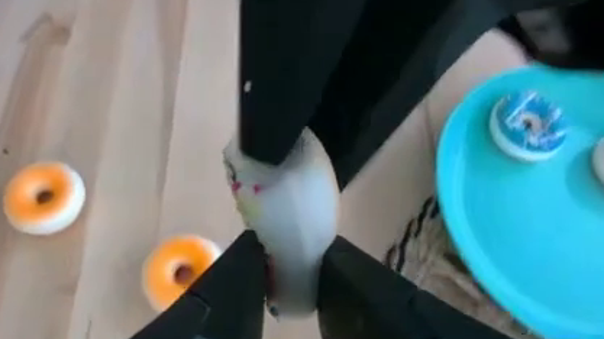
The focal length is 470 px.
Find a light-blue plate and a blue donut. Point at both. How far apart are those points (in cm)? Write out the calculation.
Light-blue plate: at (594, 264), depth ≈ 29.3 cm
Blue donut: at (526, 122), depth ≈ 31.2 cm
Gap in the image plane ≈ 9.7 cm
Depth gap = 31.2 − 29.3 = 1.9 cm
Straight-line distance = √(gap in the image plane² + depth gap²) = √(9.7² + 1.9²) = 9.9 cm
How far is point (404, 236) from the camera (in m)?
0.302
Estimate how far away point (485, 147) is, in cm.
32.3
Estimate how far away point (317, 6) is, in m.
0.082
